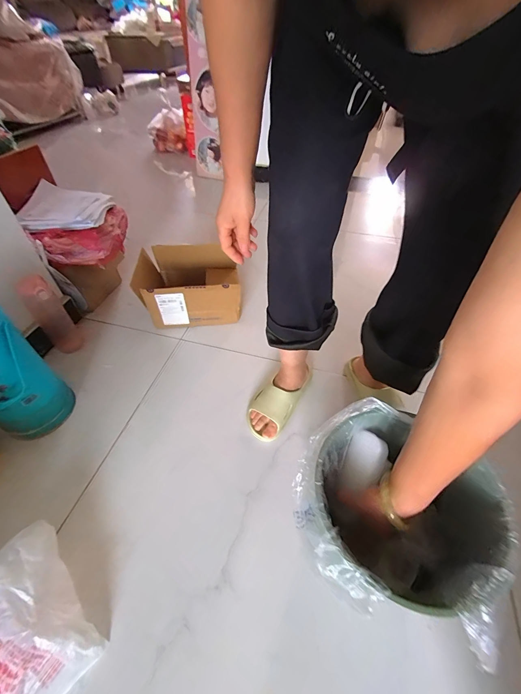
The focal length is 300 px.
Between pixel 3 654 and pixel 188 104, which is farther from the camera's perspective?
pixel 188 104

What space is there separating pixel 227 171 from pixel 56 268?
26.66 inches

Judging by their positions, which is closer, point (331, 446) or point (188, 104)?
point (331, 446)

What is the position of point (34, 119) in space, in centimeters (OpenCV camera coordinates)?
(-150.1, -151.4, 199.2)

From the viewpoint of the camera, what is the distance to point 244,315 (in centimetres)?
98.7

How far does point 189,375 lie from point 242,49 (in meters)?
0.67

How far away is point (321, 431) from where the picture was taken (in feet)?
1.38

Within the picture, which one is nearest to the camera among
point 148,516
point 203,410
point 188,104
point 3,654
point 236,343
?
point 3,654

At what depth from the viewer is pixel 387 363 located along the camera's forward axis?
1.683ft

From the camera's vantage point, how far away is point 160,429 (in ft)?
2.35

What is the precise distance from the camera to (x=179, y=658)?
46.9 centimetres

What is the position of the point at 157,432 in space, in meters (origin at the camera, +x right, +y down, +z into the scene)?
(-0.244, 0.202, 0.710)

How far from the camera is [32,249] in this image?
805mm

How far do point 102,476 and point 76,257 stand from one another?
547mm

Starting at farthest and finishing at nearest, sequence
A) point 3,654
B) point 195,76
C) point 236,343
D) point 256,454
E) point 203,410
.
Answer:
1. point 195,76
2. point 236,343
3. point 203,410
4. point 256,454
5. point 3,654

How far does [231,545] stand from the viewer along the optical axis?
1.820 ft

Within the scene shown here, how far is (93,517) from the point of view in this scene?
0.59 meters

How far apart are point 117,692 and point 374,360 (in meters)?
0.64

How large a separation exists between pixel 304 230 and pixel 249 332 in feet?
1.77

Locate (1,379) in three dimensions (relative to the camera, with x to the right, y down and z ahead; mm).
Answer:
(-490, 61, 568)

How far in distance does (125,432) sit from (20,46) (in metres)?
2.58

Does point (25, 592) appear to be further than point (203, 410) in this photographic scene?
No

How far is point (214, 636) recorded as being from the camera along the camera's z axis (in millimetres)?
499
